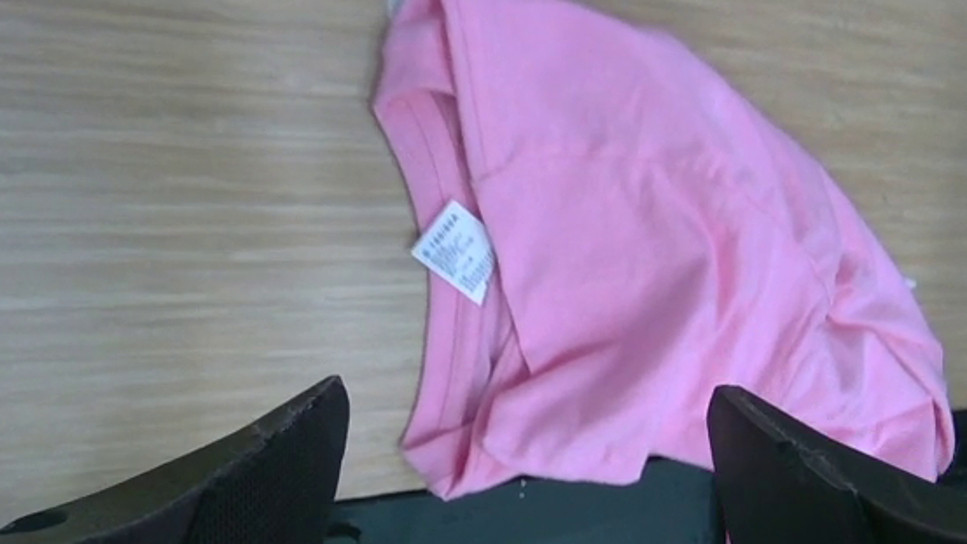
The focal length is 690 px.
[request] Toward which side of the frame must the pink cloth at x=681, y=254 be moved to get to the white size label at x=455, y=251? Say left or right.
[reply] left
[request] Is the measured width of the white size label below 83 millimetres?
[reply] yes
